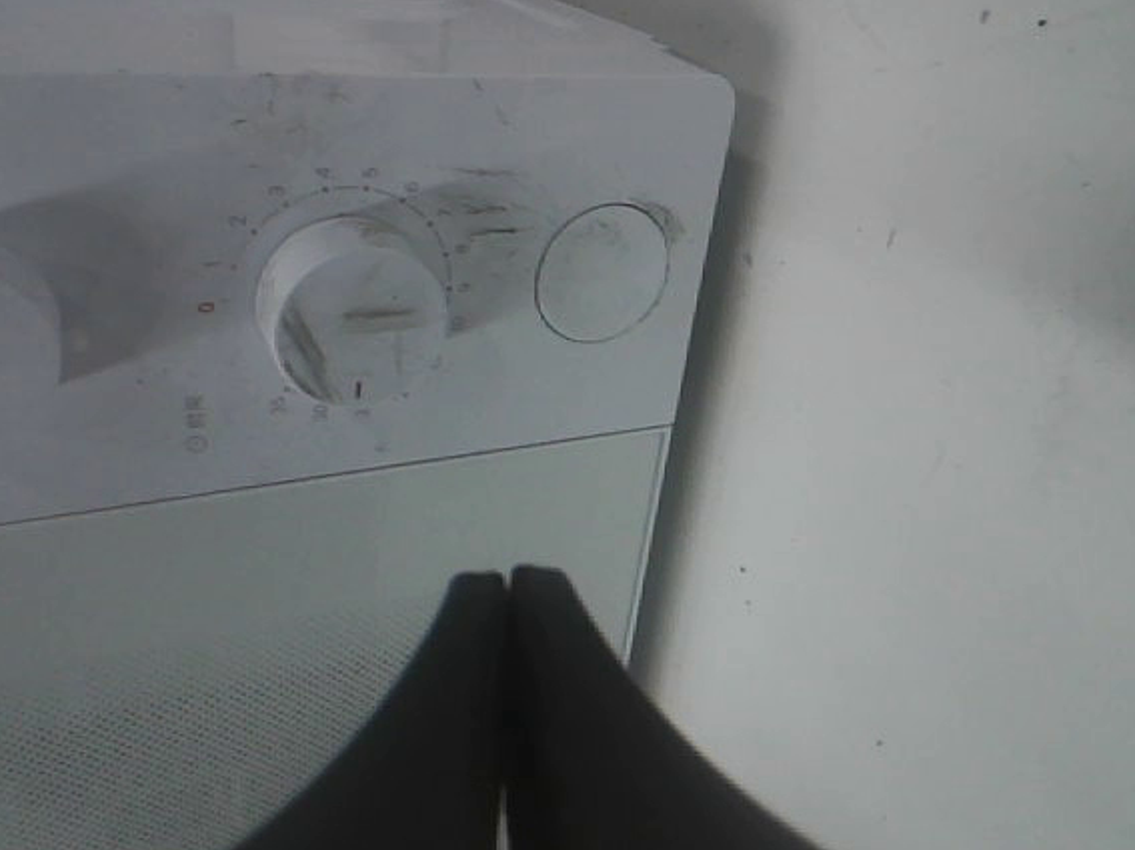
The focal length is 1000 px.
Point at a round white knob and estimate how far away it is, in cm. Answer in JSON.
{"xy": [353, 313], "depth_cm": 20.0}
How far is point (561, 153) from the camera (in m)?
0.220
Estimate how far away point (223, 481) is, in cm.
22.6
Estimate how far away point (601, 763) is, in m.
0.077
